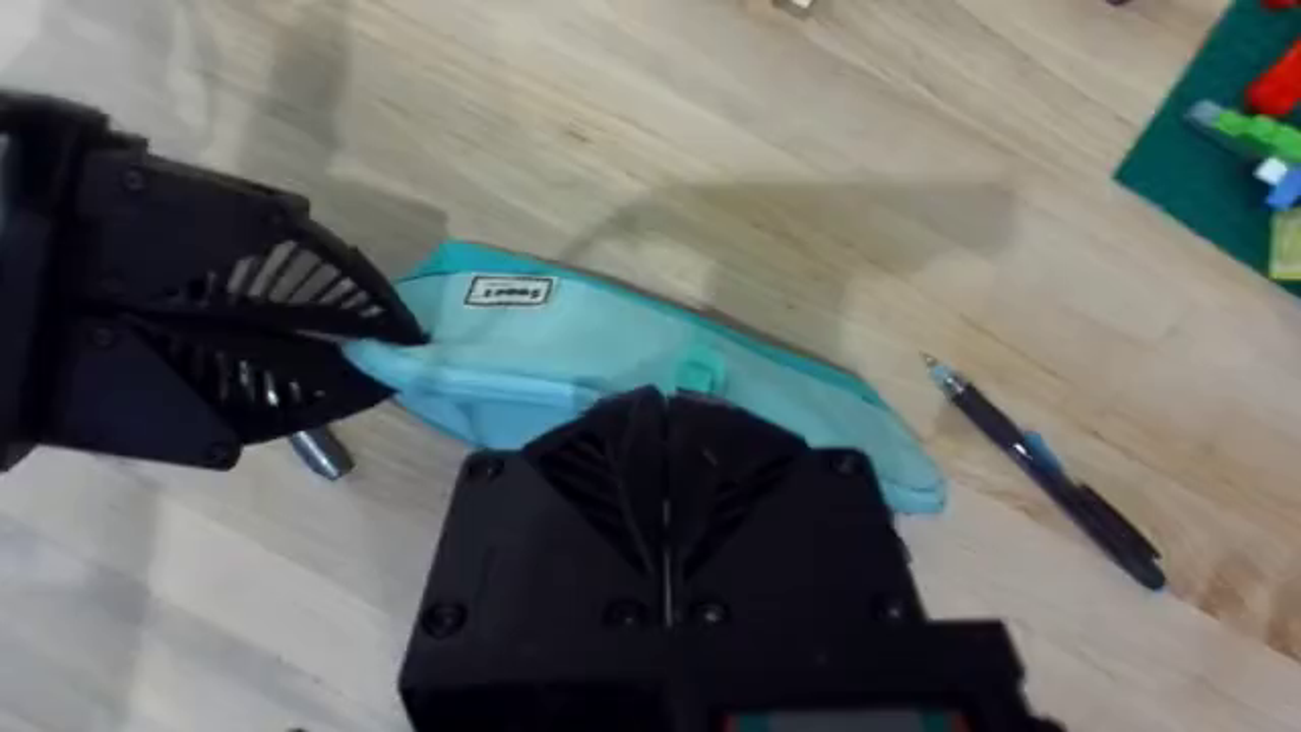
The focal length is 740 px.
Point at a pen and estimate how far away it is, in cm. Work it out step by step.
Position in the image: (1123, 541)
Endpoints: (939, 362), (1164, 583)
Size in pixels = √((1164 − 939)² + (583 − 362)²) = 315 px
Physical size ≈ 13.8 cm
Depth = focal length × physical size ÷ size in pixels = 740 × 13.8 ÷ 315 = 32.4 cm
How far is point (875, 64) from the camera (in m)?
0.318
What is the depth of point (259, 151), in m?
0.330
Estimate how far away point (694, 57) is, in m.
0.320
